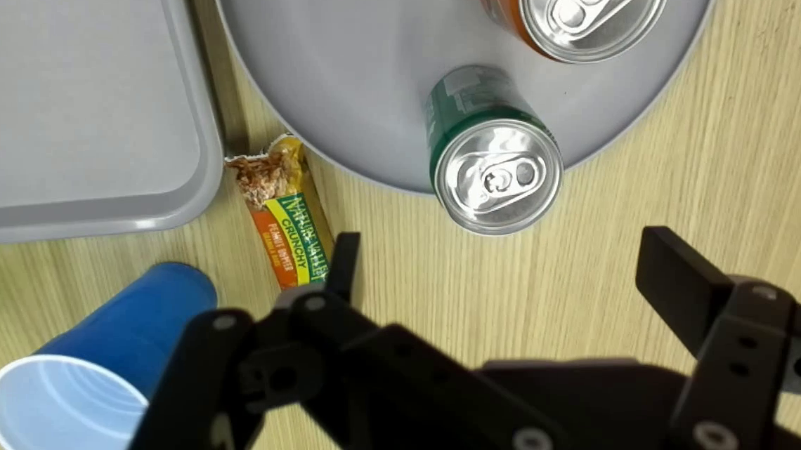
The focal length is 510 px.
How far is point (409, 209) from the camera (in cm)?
34.3
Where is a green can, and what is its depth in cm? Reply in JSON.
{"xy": [498, 168], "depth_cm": 21.4}
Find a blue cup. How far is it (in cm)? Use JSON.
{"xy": [67, 396], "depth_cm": 30.7}
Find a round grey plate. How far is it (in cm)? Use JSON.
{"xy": [357, 19], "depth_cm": 29.1}
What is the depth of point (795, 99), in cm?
30.5
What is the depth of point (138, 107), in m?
0.316
